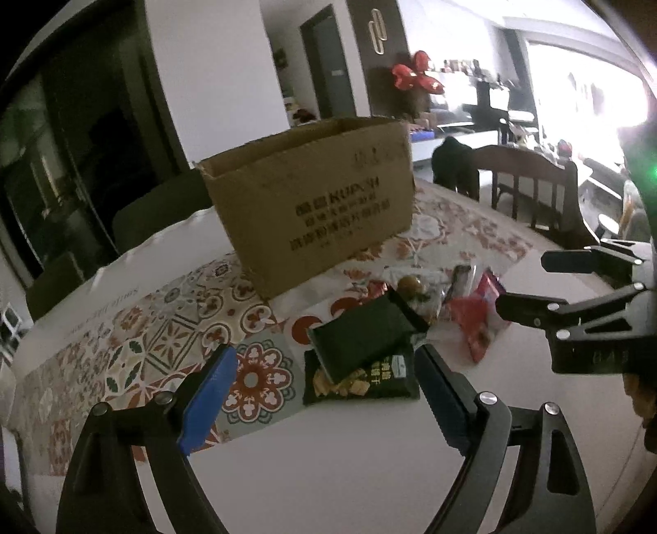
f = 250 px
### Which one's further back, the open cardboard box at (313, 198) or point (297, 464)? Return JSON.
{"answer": "open cardboard box at (313, 198)"}

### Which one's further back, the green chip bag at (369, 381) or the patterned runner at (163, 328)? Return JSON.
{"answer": "patterned runner"}

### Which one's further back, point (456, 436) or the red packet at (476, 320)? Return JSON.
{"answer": "red packet at (476, 320)"}

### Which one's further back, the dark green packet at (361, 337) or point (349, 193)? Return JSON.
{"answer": "point (349, 193)"}

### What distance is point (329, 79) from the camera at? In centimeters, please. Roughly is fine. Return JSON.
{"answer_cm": 248}

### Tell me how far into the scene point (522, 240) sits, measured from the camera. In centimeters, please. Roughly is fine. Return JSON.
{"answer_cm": 27}

